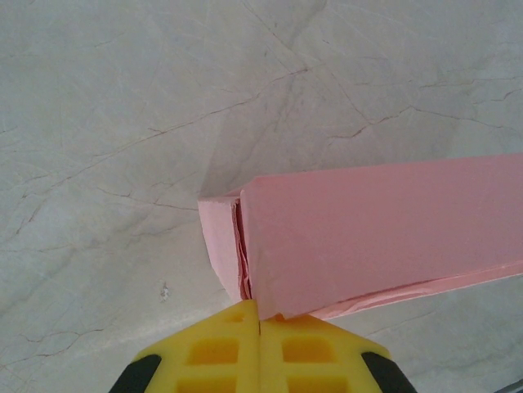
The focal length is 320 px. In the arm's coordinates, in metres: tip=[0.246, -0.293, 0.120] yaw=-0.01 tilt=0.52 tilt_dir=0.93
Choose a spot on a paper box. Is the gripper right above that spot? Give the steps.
Paper box: pixel (324, 243)
Going straight down, the gripper lands at: (205, 253)
Gap right in the image ≈ 0.012 m
Gap up in the image ≈ 0.023 m
Image right, in the arm's axes = (cos(yaw), sin(yaw)) = (cos(-0.01), sin(-0.01)) = (1.000, -0.010)
Image up, in the arm's axes = (-sin(yaw), cos(yaw)) = (0.010, 1.000)
Move = gap right × image right + gap up × image up = 0.012 × (1.000, -0.010) + 0.023 × (0.010, 1.000) = (0.012, 0.023) m
Goal = tip + move = (0.246, -0.293) + (0.012, 0.023) = (0.258, -0.270) m
Distance to move = √(0.012² + 0.023²) = 0.026 m
Lined up (within 0.02 m)? 0.026 ≥ 0.02, so no
